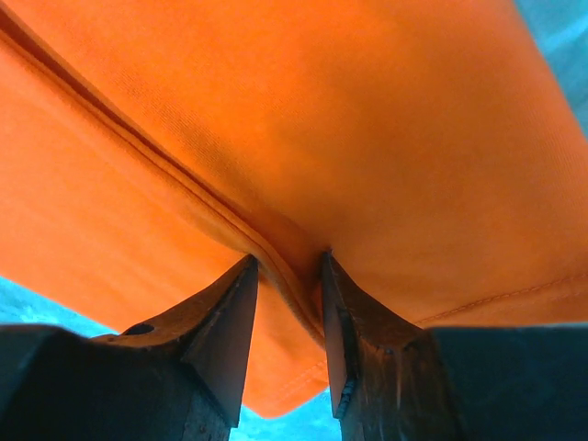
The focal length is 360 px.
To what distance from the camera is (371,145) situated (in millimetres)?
111

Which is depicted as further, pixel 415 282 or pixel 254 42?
pixel 415 282

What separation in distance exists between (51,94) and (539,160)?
146 millimetres

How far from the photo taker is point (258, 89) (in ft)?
0.34

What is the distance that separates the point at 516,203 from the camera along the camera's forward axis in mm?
119

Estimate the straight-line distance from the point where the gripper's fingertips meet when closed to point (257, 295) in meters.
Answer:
0.02

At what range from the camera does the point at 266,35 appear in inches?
3.66

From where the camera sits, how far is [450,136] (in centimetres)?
10.7

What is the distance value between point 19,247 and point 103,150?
7.2 centimetres

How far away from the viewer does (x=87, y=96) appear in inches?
4.21

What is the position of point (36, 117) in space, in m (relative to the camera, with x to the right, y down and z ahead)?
(-0.082, -0.031, 0.111)

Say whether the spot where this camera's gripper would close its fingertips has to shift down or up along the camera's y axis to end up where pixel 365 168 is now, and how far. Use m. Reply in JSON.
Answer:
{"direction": "up", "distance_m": 0.034}

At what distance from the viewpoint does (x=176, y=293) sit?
0.523 feet

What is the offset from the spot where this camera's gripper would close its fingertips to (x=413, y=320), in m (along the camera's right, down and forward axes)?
(0.055, 0.026, 0.009)

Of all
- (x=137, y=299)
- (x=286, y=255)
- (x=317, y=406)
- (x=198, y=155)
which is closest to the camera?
(x=198, y=155)

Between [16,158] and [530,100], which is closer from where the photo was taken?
[530,100]

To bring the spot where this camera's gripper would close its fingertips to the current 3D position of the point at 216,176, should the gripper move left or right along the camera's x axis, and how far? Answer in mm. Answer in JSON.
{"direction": "left", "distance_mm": 23}

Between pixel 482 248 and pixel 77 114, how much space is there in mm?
142

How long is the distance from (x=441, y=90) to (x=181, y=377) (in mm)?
94

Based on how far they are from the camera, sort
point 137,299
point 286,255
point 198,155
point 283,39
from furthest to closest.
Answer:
1. point 137,299
2. point 286,255
3. point 198,155
4. point 283,39

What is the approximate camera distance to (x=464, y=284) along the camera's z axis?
0.14m

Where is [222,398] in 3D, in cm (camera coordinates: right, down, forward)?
(-2.0, 4.5, 9.1)

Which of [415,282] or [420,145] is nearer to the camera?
[420,145]

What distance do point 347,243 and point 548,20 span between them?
86 mm

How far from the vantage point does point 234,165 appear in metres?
0.12

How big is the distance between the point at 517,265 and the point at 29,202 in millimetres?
184

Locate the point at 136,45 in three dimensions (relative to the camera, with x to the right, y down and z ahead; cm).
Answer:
(-4.5, -4.7, 9.7)
